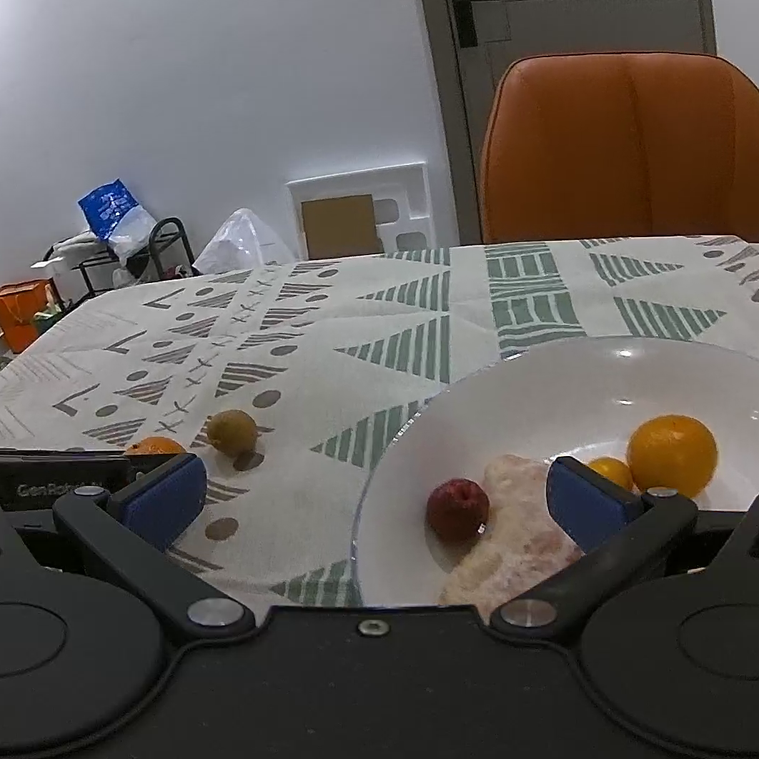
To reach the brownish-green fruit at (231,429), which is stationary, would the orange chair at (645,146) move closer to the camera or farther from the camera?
closer
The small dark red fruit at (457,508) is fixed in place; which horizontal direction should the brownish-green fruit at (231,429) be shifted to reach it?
right
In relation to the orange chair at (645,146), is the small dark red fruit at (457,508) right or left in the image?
left
